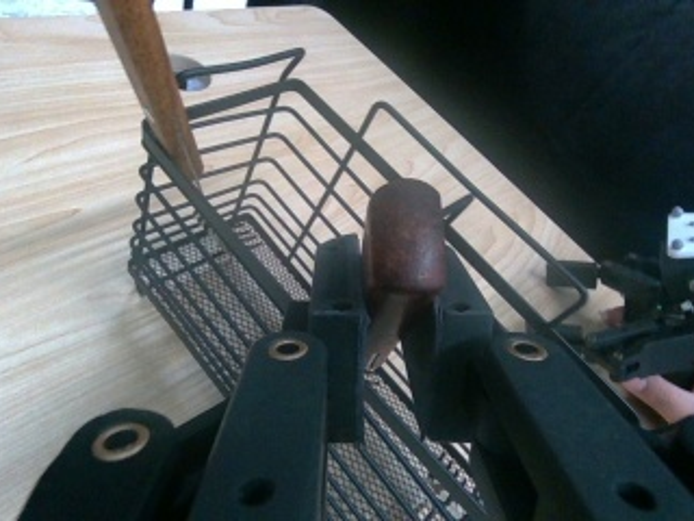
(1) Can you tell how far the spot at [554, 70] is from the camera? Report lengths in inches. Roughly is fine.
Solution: 45in
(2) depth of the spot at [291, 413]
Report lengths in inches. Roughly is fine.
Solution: 2in
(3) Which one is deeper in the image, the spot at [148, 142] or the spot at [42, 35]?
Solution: the spot at [42, 35]
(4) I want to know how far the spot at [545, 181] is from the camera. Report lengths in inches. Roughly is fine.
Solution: 48in
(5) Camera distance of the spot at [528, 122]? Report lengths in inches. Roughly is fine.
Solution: 48in
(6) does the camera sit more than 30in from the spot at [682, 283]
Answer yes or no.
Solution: no
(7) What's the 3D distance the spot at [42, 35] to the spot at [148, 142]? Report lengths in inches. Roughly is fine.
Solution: 11in
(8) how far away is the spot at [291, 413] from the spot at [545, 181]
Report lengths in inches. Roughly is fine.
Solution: 51in
